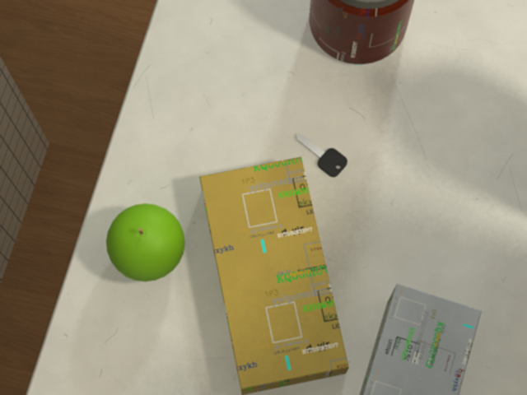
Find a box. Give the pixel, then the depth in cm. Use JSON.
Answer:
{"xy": [272, 276], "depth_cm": 85.9}

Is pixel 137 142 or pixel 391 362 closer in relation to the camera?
pixel 391 362

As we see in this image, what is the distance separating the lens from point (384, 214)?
2.991 feet

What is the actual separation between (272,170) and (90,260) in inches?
6.69

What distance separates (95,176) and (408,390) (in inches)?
45.19

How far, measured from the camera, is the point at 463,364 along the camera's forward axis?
80.2 centimetres

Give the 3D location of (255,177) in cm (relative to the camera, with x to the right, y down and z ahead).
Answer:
(-0.6, -1.7, 88.4)

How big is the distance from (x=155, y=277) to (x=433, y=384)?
0.234 meters

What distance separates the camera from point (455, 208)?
0.913 m

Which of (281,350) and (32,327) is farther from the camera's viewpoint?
(32,327)

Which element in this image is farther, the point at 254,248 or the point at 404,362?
the point at 254,248

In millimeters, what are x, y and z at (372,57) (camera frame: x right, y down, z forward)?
(94, -122, 934)

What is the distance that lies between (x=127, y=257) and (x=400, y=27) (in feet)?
0.976

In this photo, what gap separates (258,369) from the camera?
83.7 centimetres

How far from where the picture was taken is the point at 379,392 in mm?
796

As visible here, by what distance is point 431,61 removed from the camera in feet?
3.127

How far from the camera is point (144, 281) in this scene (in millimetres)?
895

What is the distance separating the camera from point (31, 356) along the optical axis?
1.767 metres
